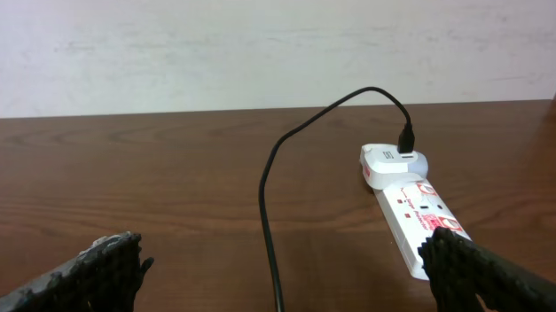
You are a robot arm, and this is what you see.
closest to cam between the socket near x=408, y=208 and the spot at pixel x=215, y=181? socket near x=408, y=208
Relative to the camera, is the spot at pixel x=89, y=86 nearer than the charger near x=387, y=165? no
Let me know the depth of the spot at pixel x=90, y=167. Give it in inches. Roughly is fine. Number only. 18
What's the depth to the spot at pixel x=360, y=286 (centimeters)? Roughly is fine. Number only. 26
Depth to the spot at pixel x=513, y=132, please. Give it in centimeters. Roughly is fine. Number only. 48
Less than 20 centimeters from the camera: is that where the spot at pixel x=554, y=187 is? no
